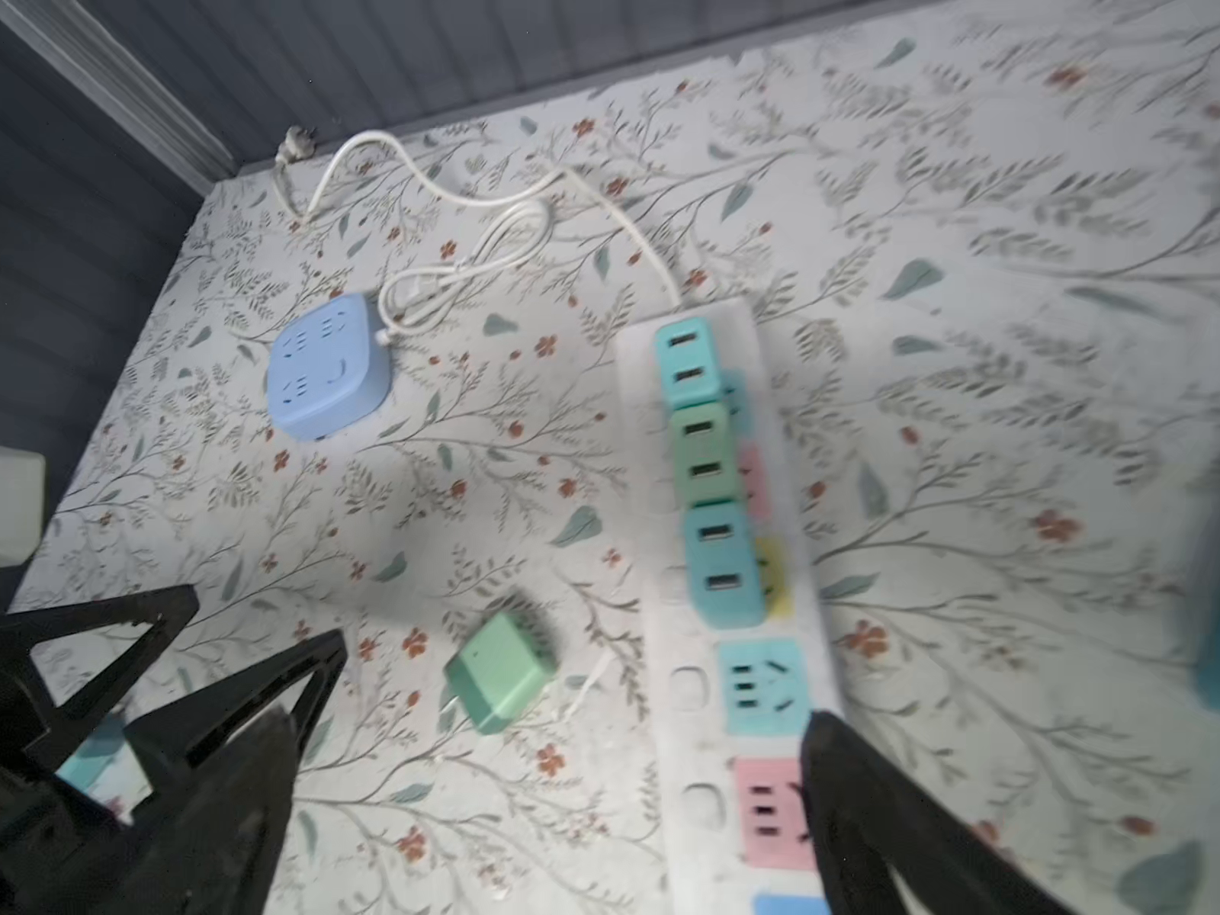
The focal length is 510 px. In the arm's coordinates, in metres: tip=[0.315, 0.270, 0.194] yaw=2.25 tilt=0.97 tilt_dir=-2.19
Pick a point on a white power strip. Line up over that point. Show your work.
White power strip: at (715, 881)
Going straight down, the gripper lands at: (675, 722)
Gap right in the picture: about 0.010 m
Gap up in the picture: about -0.052 m
Picture right, in the arm's axes = (cos(yaw), sin(yaw)) = (cos(2.25), sin(2.25)) = (-0.628, 0.778)
Picture up, in the arm's axes = (-sin(yaw), cos(yaw)) = (-0.778, -0.628)
Move = gap right * picture right + gap up * picture up = 0.010 * (-0.628, 0.778) + (-0.052) * (-0.778, -0.628) = (0.034, 0.040) m
Target = tip + move = (0.315, 0.270) + (0.034, 0.040) = (0.349, 0.310) m
Distance to move = sqrt(0.034^2 + 0.040^2) = 0.052 m
Lined up to begin with (within 0.02 m)? 0.052 >= 0.02, so no
